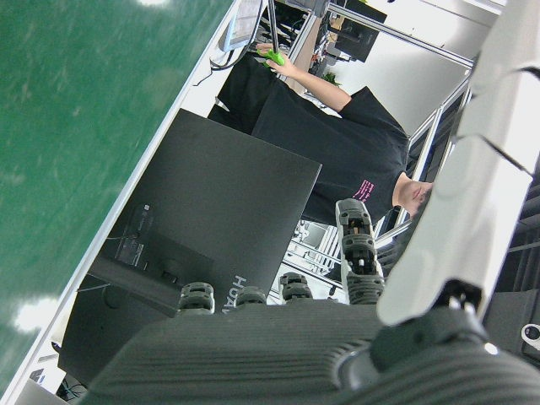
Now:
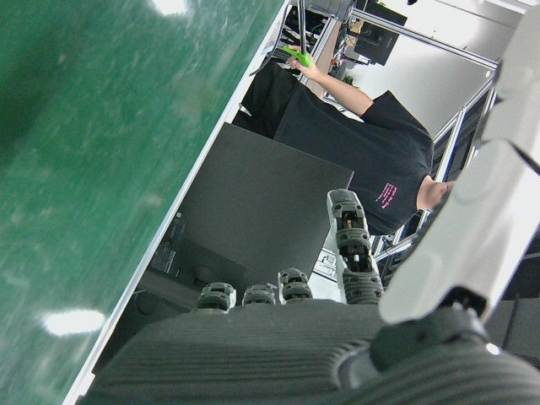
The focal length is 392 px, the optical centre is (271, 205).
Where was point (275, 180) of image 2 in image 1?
[244, 173]
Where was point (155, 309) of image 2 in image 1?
[123, 303]
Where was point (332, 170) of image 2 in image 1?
[301, 162]
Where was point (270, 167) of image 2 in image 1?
[239, 159]
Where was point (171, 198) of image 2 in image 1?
[121, 185]
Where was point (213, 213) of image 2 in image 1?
[182, 206]
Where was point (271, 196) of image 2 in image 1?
[240, 188]
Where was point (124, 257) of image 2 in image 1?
[67, 245]
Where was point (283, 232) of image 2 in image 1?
[252, 225]
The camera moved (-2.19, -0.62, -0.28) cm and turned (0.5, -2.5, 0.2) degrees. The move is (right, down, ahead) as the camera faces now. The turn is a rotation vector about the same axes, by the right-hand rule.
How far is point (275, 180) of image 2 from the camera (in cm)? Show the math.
Same point in image 1: (244, 173)
Lens distortion: small
With the camera's turn undone = (244, 173) rotated by (-0.5, 2.5, -0.2) degrees = (261, 177)
Shift in x = 261 - 275 = -14 px
Pixels from centre = 261 - 271 = -10 px
Depth = (focal length × move right - pixels from centre × move ahead) / shift = (392 × (-2.19) - (-10) × (-0.28)) / (-14) = (-858.48 - 2.8) / (-14) = -861.28 / (-14) = 61.5 cm
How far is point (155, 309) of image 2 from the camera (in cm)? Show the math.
Same point in image 1: (123, 303)
Lens distortion: small
With the camera's turn undone = (123, 303) rotated by (-0.5, 2.5, -0.2) degrees = (142, 306)
Shift in x = 142 - 155 = -13 px
Pixels from centre = 142 - 271 = -129 px
Depth = (focal length × move right - pixels from centre × move ahead) / shift = (392 × (-2.19) - (-129) × (-0.28)) / (-13) = (-858.48 - 36.12) / (-13) = -894.6 / (-13) = 68.8 cm
